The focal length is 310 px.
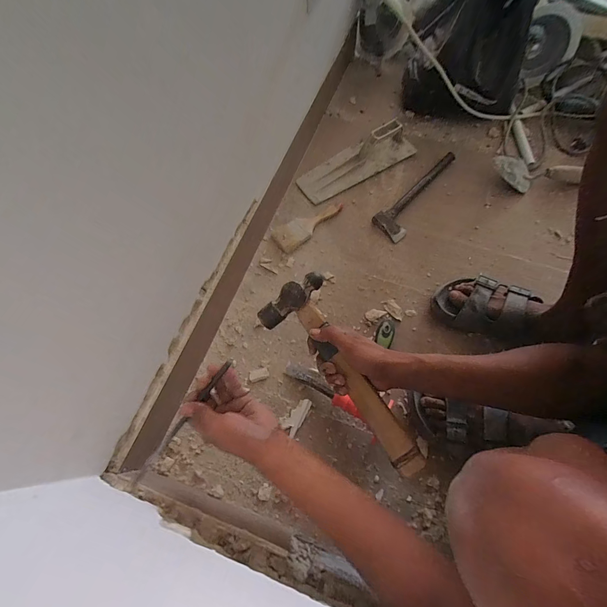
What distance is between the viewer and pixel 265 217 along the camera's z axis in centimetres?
87.1

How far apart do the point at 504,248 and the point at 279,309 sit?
1.780 feet

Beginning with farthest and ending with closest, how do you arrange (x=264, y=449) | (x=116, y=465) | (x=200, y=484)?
(x=200, y=484)
(x=116, y=465)
(x=264, y=449)

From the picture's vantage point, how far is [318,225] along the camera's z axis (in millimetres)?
715

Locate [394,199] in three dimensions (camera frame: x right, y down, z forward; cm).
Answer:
(22.2, -25.4, 76.7)

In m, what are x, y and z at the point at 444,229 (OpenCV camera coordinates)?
(0.318, -0.166, 0.708)

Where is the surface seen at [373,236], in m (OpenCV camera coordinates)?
(0.156, -0.150, 0.702)

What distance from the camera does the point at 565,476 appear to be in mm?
153

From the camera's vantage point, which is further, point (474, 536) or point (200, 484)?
point (200, 484)

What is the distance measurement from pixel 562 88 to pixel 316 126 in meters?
0.64

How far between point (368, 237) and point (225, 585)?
62.0 cm

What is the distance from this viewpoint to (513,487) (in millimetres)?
156

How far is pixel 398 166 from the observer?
2.547 feet

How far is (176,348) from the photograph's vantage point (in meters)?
0.50

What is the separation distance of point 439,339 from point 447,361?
215 millimetres

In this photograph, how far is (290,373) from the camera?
587mm

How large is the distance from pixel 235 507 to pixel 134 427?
203 mm

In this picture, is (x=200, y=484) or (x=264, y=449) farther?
(x=200, y=484)

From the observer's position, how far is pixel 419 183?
744 mm

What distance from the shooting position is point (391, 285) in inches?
25.70

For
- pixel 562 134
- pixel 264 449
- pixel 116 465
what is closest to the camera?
pixel 264 449

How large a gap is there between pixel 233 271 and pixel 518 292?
65.8cm

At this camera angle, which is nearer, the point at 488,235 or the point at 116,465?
the point at 116,465
